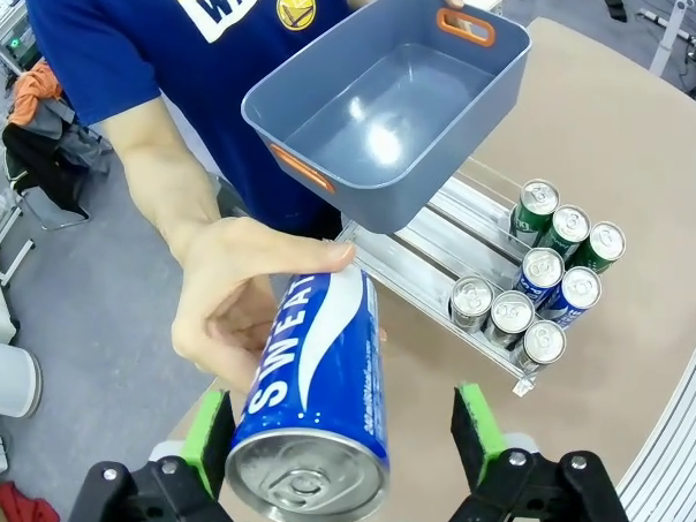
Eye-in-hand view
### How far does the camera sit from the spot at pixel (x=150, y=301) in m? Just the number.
1.75

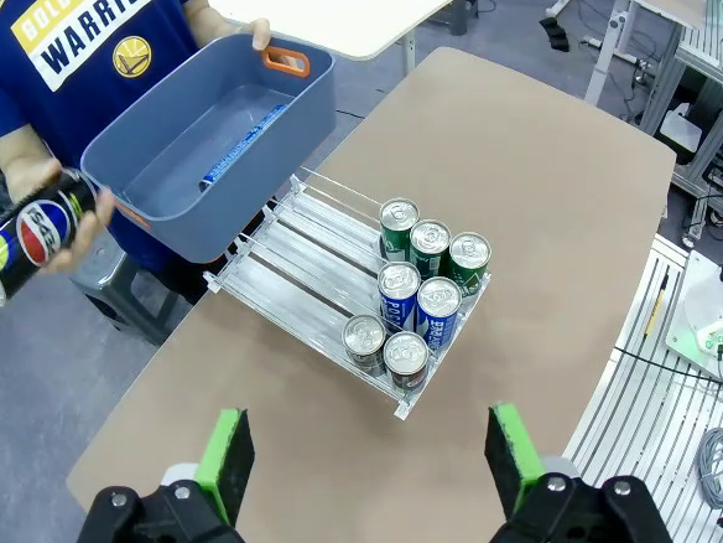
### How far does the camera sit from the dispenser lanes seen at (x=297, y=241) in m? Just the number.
0.73

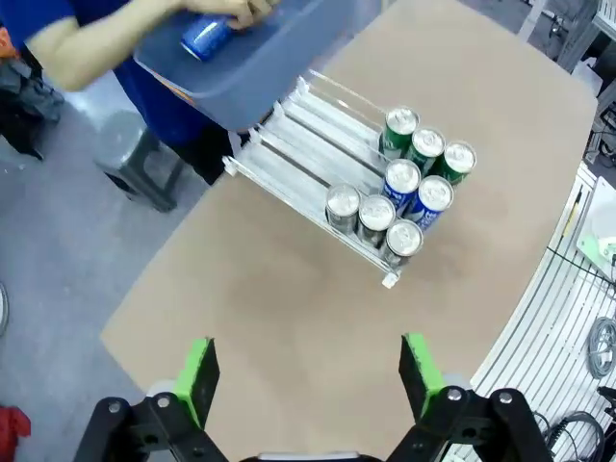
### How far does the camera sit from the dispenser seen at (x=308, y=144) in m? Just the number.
0.65

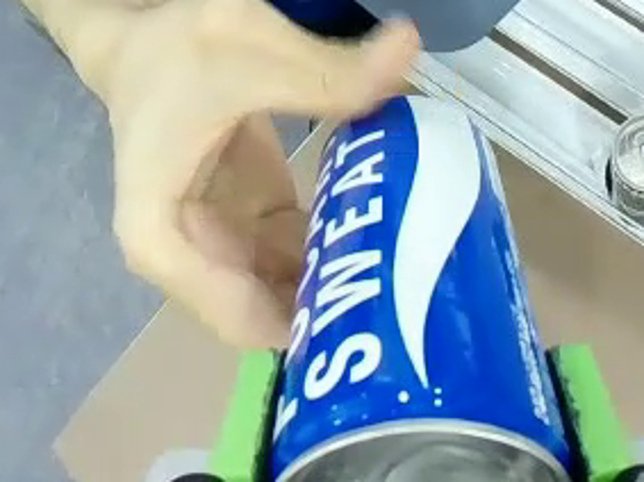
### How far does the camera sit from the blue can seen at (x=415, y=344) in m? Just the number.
0.12

